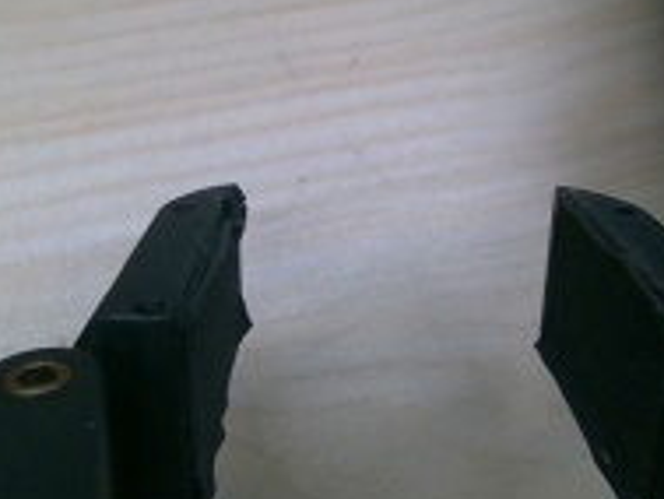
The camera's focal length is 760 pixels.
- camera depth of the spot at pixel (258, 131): 13.8 centimeters
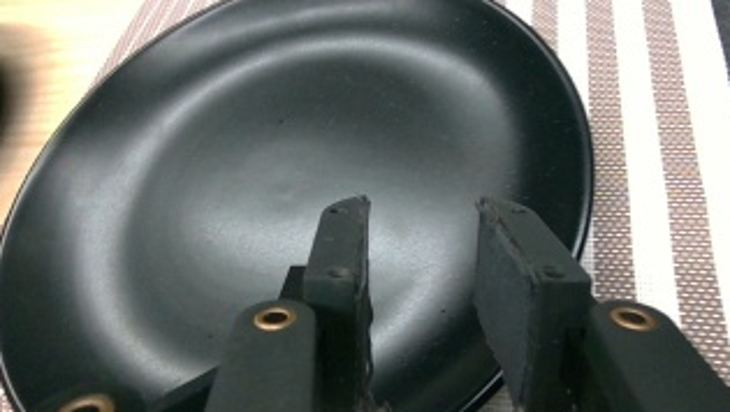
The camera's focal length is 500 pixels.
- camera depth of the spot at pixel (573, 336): 7.4 centimeters
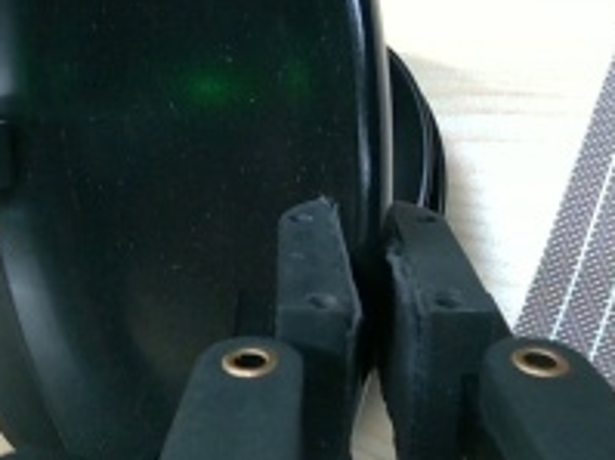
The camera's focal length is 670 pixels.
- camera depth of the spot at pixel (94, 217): 21.3 centimeters
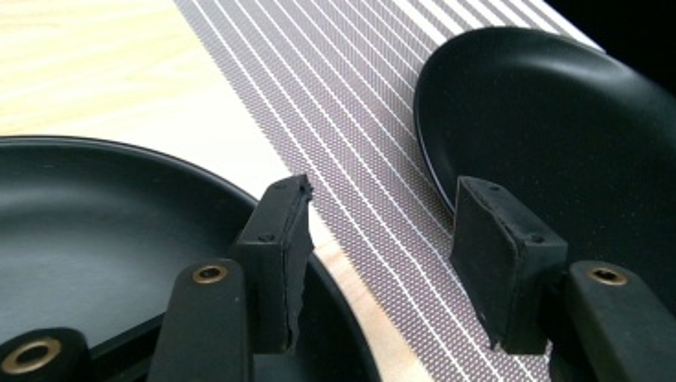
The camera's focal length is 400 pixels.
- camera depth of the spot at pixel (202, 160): 19.2 centimeters
